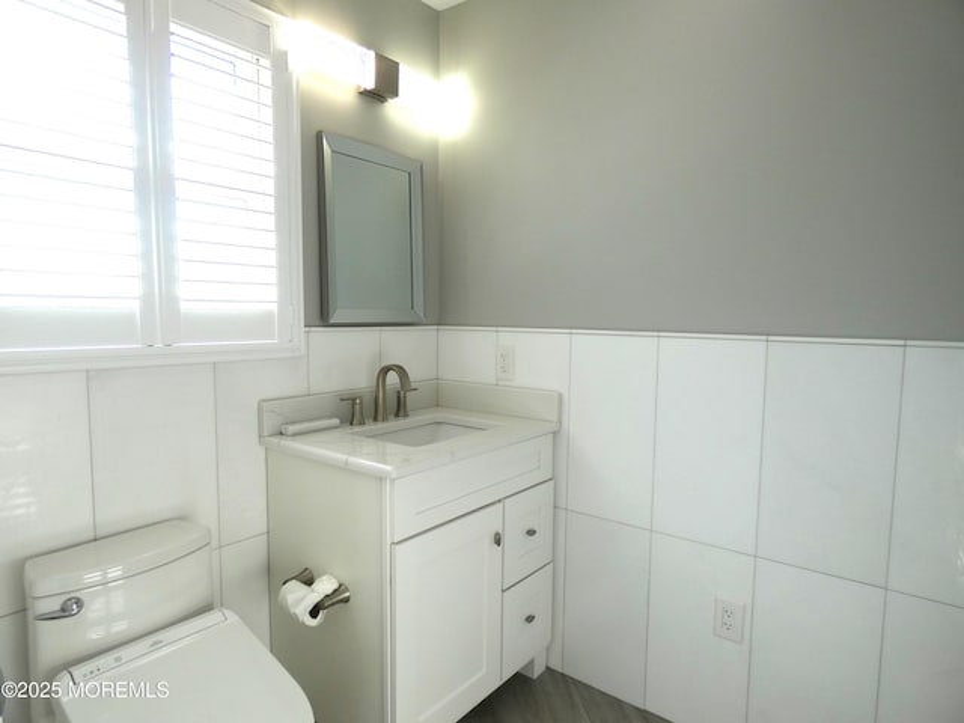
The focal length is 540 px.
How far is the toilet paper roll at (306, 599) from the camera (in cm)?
131.8
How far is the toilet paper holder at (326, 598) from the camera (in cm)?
134.8
